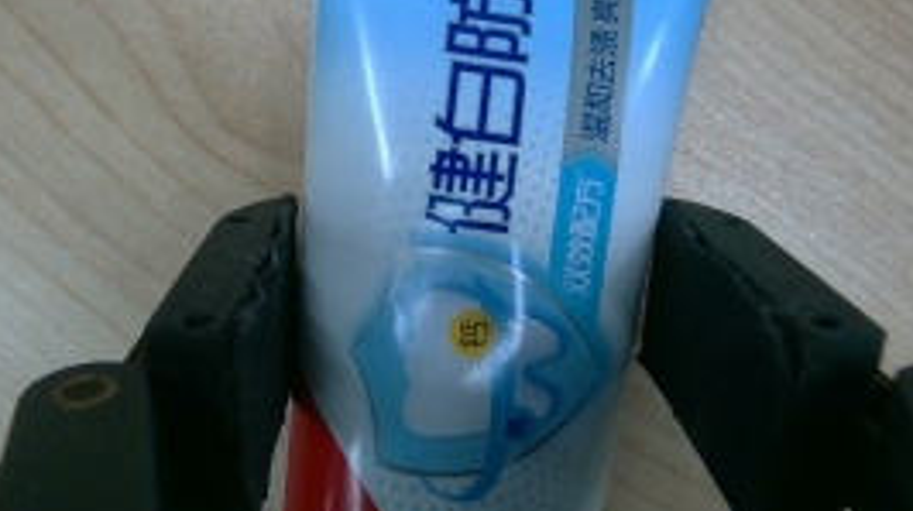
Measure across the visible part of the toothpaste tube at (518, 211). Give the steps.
True size ≈ 3.8 cm
Edges: (307, 202), (654, 217)
Size in pixels = √((654 - 307)² + (217 - 202)²) = 347 px
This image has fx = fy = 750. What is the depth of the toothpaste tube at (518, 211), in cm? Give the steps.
Depth = focal length × true size / size in pixels = 750 × 3.8 / 347 = 8.2 cm
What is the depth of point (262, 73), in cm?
11.0
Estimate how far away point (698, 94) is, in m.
0.110
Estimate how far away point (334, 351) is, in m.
0.080
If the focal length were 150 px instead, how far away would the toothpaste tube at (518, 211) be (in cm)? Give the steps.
Depth = focal length × true size / size in pixels = 150 × 3.8 / 347 = 1.6 cm
